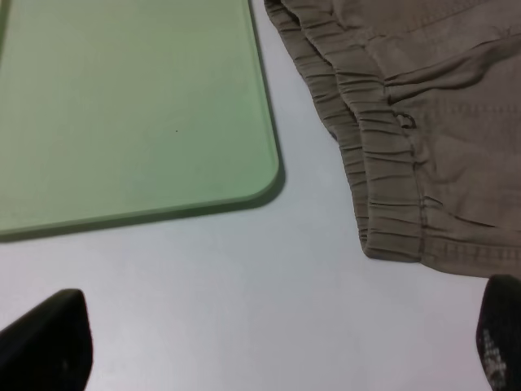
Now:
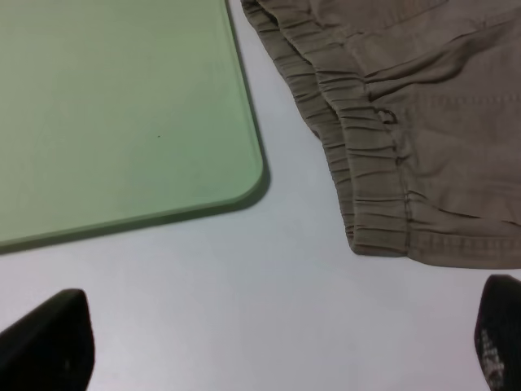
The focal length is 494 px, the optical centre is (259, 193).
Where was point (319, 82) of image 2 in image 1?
[338, 84]
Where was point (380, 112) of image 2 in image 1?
[399, 116]
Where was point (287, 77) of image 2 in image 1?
[307, 77]
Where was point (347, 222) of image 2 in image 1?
[360, 225]
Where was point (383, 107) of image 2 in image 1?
[402, 111]
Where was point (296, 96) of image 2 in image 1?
[315, 97]
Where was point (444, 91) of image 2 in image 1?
[465, 98]
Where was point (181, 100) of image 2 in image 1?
[199, 96]
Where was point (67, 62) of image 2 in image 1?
[89, 54]
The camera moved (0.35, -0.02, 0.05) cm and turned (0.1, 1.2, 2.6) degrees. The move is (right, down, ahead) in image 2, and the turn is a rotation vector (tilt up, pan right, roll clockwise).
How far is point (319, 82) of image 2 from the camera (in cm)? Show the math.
Same point in image 1: (338, 84)
Lens distortion: small
With the camera's turn undone = (338, 84) rotated by (-0.1, -1.2, -2.6) degrees = (322, 82)
Disparity in x = 322 - 319 = 3 px, too small to triangulate
Estimated depth ≈ 42.2 cm
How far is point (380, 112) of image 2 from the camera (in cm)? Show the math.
Same point in image 1: (399, 116)
Lens distortion: small
With the camera's turn undone = (399, 116) rotated by (-0.1, -1.2, -2.6) degrees = (384, 111)
Disparity in x = 384 - 380 = 4 px, too small to triangulate
Estimated depth ≈ 41.0 cm
